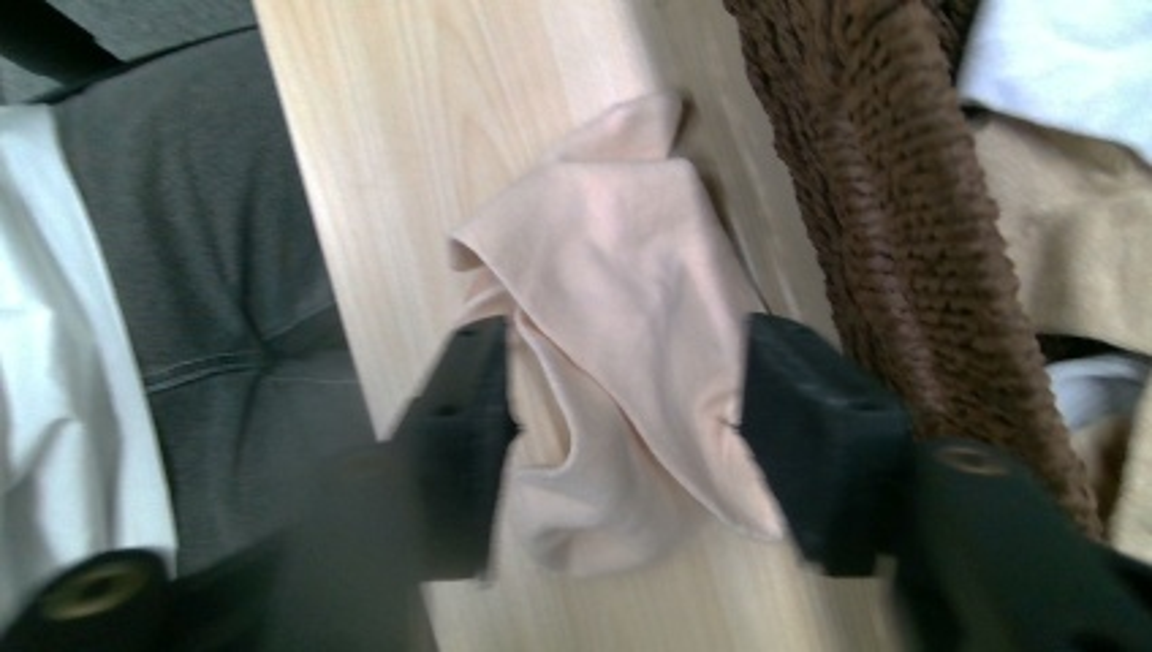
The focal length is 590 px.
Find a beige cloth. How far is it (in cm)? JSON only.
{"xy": [599, 251], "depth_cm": 20.5}
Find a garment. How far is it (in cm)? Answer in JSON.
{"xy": [85, 506], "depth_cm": 29.6}
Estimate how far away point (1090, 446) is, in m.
0.170
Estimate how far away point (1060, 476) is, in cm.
8.8
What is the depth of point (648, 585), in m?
0.215
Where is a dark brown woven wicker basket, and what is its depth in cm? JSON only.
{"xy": [849, 61], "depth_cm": 11.9}
